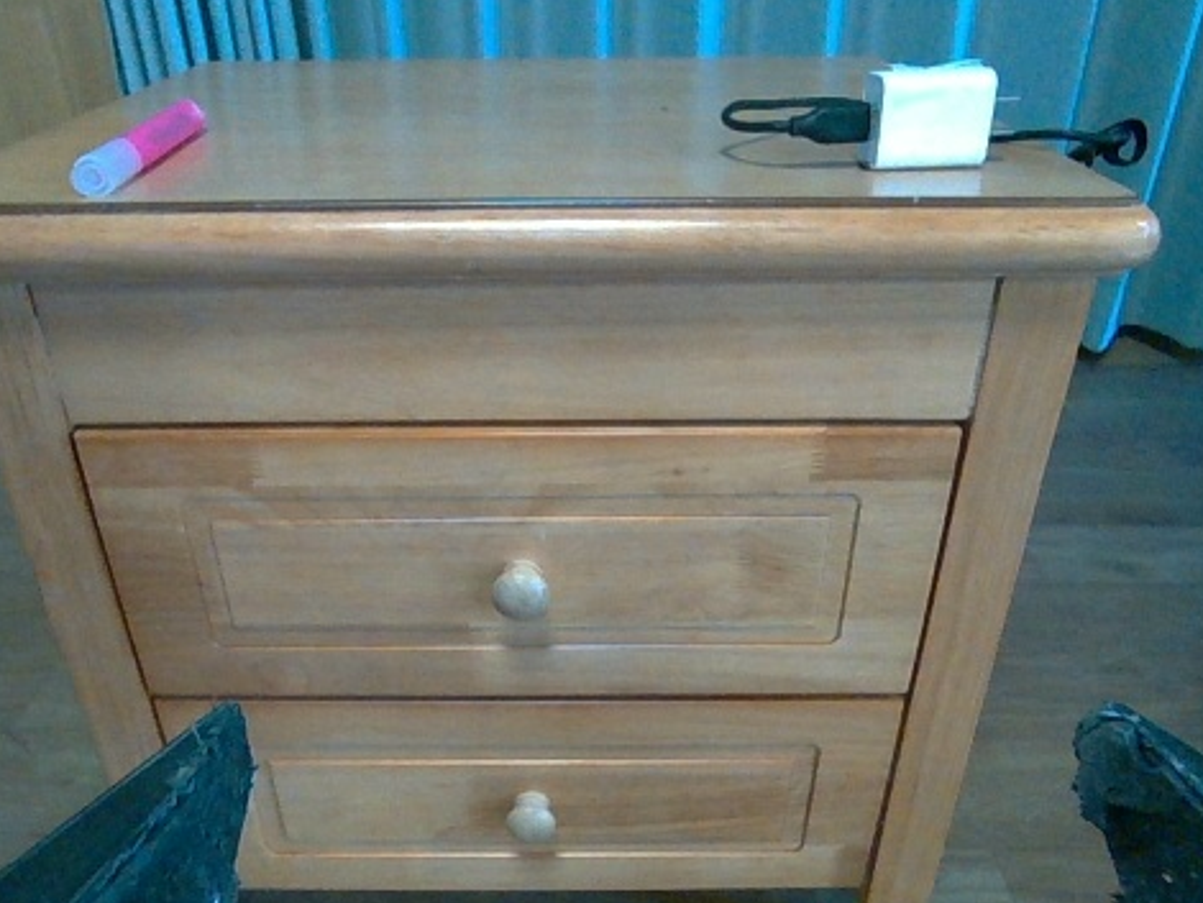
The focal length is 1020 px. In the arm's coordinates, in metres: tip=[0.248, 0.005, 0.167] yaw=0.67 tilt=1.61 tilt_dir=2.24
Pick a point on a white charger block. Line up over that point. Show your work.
White charger block: pixel (930, 111)
Spot straight below the gripper: below the picture
Gap right in the picture ≈ 0.139 m
Gap up in the picture ≈ 0.357 m
Picture right, in the arm's axes = (cos(yaw), sin(yaw)) = (cos(0.67), sin(0.67)) = (0.784, 0.621)
Picture up, in the arm's axes = (-sin(yaw), cos(yaw)) = (-0.621, 0.784)
Move = gap right × picture right + gap up × picture up = 0.139 × (0.784, 0.621) + 0.357 × (-0.621, 0.784) = (-0.113, 0.366) m
New position = tip + move = (0.248, 0.005) + (-0.113, 0.366) = (0.135, 0.371) m
Distance to move = √((-0.113)² + 0.366²) = 0.383 m
Lined up to begin with (within 0.02 m)? 0.383 ≥ 0.02, so no
